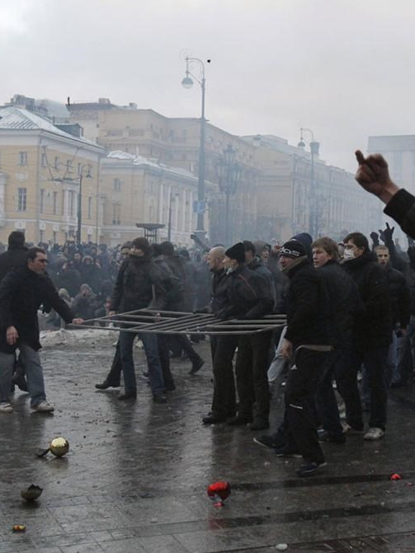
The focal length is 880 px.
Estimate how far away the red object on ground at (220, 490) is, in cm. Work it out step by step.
Edge pixels: (206, 490), (231, 490)
True span ≈ 16.8 cm
Span in pixels = 231 − 206 = 25 px
Depth = focal length × true span ÷ span in pixels = 880 × 16.8 ÷ 25 = 591.4 cm
